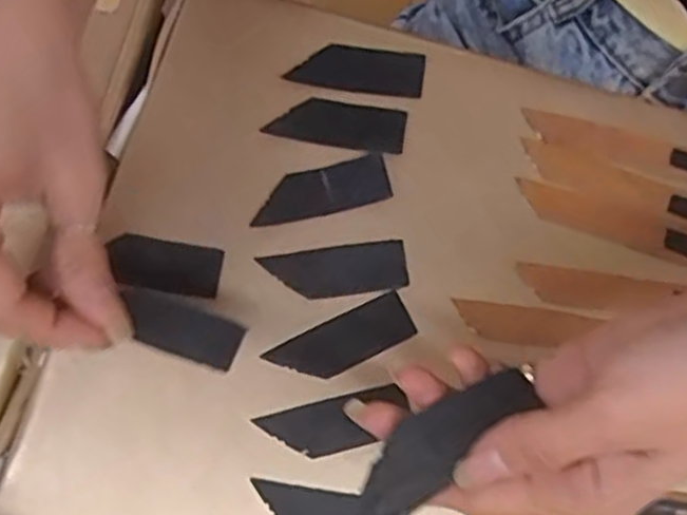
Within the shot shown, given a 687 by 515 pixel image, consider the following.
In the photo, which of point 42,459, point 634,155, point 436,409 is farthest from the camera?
point 634,155

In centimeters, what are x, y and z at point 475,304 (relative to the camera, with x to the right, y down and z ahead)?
(5.9, 2.1, 35.2)

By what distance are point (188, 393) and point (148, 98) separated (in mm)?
141

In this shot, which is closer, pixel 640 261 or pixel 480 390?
pixel 480 390

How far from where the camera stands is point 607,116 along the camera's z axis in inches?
14.69

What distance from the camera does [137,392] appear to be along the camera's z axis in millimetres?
339

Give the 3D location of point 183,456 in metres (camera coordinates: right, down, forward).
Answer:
(-0.068, 0.084, 0.332)

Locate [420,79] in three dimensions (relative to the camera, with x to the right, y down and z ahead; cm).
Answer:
(3.7, -8.5, 37.4)

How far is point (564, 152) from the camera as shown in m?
0.367

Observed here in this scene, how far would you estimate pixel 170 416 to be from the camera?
1.105 feet

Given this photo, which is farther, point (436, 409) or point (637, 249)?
point (637, 249)

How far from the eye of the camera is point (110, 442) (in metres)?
0.333

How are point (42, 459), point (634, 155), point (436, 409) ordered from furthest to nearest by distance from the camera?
1. point (634, 155)
2. point (42, 459)
3. point (436, 409)

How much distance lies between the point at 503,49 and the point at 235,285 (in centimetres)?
24.2

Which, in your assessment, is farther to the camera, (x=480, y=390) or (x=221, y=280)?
(x=221, y=280)

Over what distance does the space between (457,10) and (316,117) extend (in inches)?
7.27

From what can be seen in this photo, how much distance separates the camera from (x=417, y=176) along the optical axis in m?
0.360

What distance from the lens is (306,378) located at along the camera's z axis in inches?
13.48

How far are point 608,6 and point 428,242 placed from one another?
18.3cm

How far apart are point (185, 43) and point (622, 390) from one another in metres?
0.260

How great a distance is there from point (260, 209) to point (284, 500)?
0.128 m

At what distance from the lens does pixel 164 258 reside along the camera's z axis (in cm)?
35.0

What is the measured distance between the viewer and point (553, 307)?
1.149 ft
